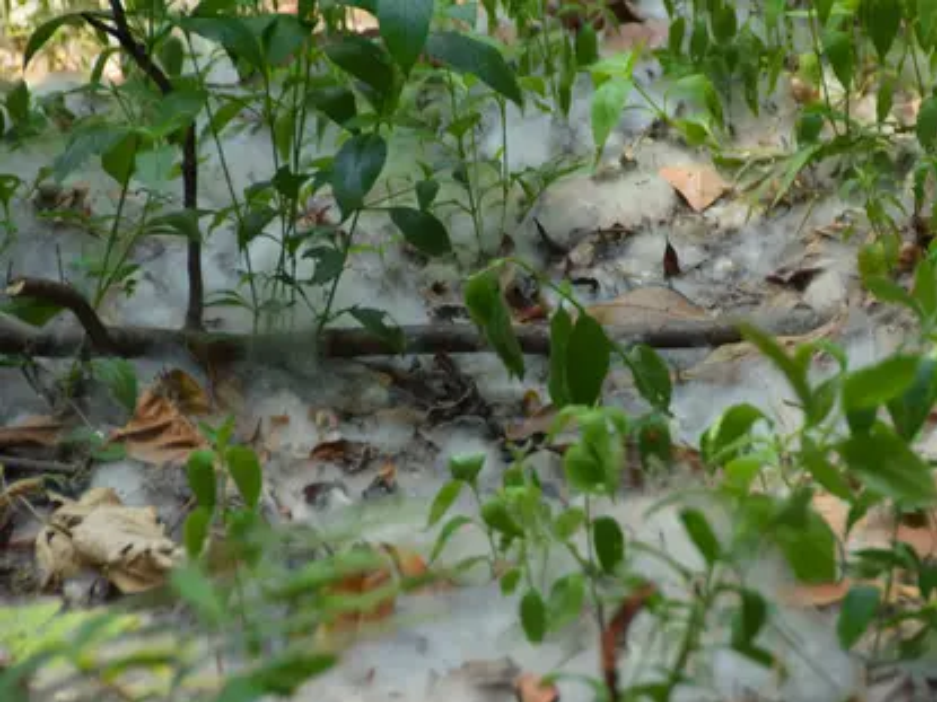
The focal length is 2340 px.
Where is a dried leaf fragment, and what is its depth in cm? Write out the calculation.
Position in the image: (107, 542)
Opposite edges: (39, 533), (179, 554)
Size in pixels = √((179 − 39)² + (554 − 533)²) = 142 px
Real size ≈ 8.0 cm
Distance from the camera = focal length × real size ÷ size in pixels = 2340 × 8.0 ÷ 142 = 131.8 cm
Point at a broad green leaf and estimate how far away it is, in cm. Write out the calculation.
Position in the image: (495, 319)
Opposite edges: (475, 274), (520, 378)
Size in pixels = √((520 − 475)² + (378 − 274)²) = 113 px
Real size ≈ 6.5 cm
Distance from the camera = focal length × real size ÷ size in pixels = 2340 × 6.5 ÷ 113 = 134.6 cm
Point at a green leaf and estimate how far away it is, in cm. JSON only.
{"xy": [247, 700], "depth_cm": 98.6}
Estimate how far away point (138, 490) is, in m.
1.382
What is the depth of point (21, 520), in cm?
136.2
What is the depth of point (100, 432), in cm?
142.6
